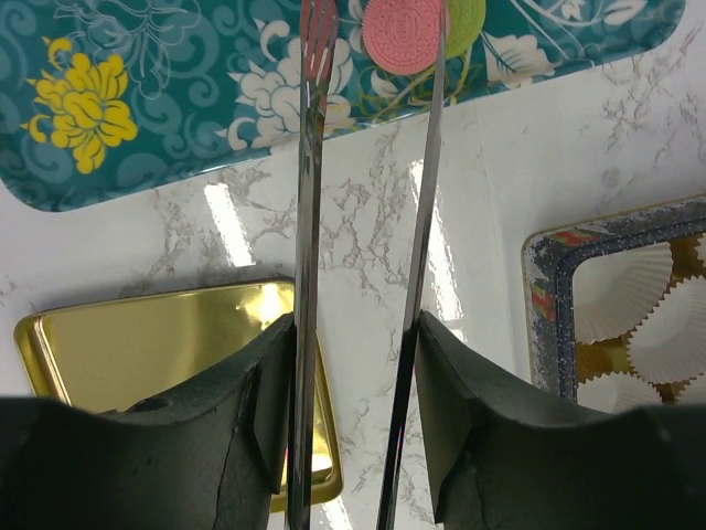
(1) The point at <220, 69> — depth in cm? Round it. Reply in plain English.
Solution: It's 23 cm away.
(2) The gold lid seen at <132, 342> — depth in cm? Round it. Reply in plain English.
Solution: It's 27 cm away.
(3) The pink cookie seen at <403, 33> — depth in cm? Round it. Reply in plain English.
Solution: It's 22 cm away.
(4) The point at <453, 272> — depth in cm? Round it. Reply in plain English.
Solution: It's 28 cm away.
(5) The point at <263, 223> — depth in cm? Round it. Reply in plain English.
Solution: It's 26 cm away.
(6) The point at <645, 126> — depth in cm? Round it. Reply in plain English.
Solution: It's 27 cm away.
